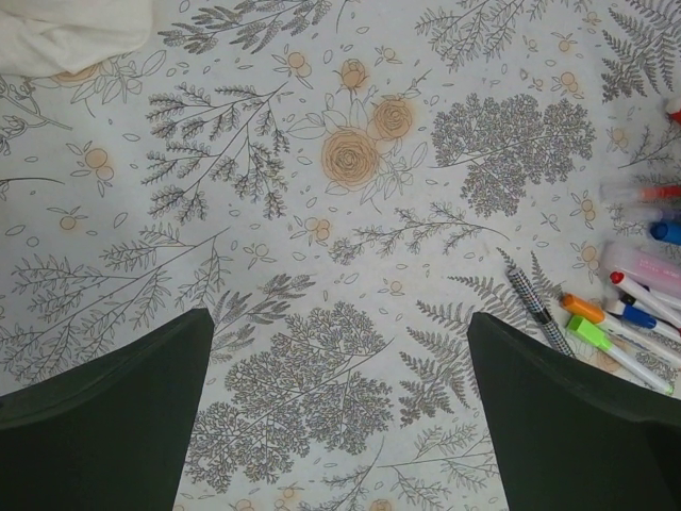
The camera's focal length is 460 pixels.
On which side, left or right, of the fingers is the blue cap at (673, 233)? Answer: right
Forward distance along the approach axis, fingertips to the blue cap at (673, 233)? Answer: 16.1 centimeters
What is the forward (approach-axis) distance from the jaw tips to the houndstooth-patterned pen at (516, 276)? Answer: 12.4 centimeters
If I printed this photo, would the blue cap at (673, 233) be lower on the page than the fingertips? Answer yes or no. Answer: no
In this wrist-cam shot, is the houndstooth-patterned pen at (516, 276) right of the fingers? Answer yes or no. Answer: yes
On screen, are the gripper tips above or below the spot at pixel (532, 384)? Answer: above
